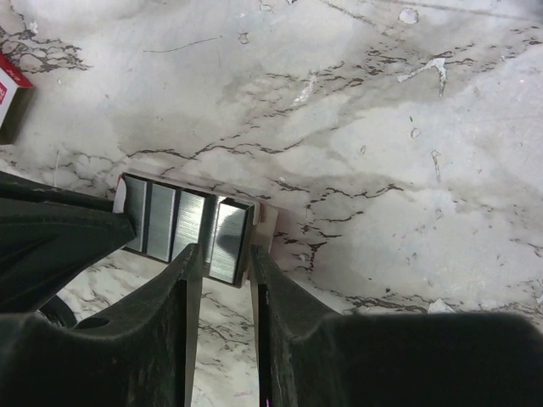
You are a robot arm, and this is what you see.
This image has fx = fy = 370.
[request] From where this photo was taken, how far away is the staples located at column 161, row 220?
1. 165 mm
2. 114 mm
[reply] 1. 165 mm
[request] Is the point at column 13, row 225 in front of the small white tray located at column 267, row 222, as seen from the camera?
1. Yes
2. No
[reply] 1. Yes
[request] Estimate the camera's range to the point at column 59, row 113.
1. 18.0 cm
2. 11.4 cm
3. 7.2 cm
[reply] 1. 18.0 cm
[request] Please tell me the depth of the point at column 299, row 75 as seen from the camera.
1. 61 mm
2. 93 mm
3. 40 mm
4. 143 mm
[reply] 4. 143 mm
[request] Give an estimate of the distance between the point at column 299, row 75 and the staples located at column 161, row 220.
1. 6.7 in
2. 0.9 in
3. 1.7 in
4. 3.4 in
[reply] 4. 3.4 in
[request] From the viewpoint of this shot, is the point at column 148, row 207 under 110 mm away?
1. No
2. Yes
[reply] 1. No
